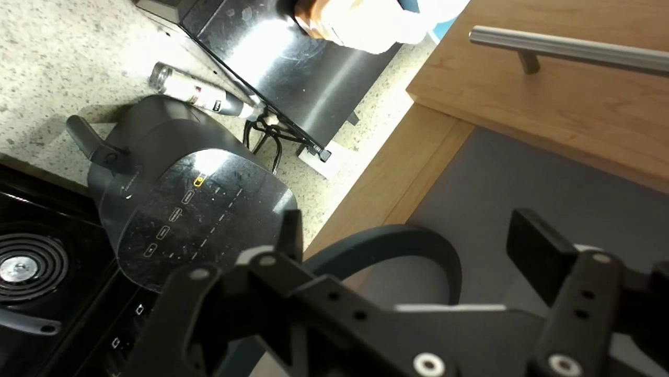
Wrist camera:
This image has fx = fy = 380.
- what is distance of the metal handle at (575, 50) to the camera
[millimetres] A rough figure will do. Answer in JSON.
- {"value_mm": 213}
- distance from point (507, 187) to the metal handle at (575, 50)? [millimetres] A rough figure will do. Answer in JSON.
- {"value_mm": 168}
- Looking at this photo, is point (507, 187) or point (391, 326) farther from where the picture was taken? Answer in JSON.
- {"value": "point (507, 187)"}
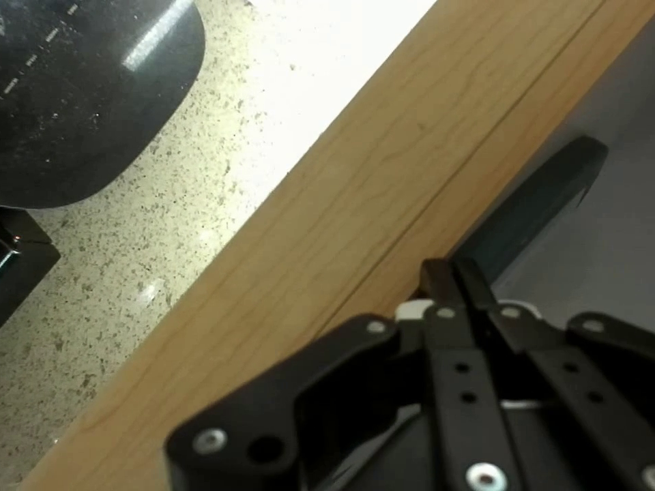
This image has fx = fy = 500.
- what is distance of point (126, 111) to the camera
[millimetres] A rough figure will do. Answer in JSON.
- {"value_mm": 479}
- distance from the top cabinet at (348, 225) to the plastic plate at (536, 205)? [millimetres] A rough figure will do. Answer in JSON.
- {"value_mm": 77}
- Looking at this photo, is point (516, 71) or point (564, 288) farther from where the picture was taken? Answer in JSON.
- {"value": "point (564, 288)"}
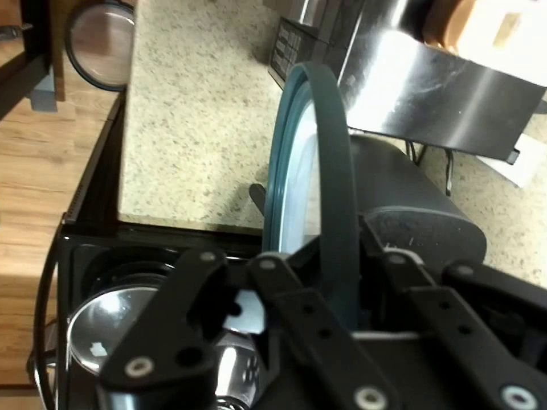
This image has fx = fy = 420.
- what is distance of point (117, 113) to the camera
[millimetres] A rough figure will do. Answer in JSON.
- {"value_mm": 1367}
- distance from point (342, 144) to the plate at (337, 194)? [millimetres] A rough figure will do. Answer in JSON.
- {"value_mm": 19}
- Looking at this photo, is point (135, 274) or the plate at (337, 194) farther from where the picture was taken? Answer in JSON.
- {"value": "point (135, 274)"}
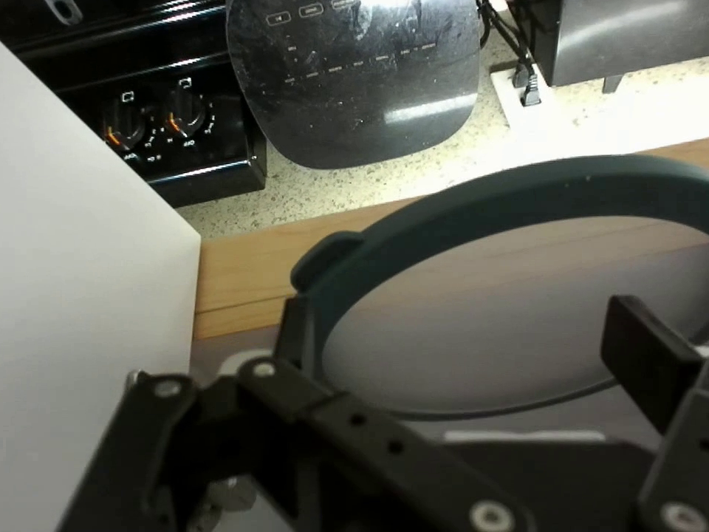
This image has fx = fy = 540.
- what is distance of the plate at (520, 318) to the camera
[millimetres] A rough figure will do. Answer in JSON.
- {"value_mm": 293}
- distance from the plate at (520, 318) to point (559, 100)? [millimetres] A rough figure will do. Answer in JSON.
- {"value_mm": 520}
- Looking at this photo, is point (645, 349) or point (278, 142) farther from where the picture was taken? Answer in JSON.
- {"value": "point (278, 142)"}
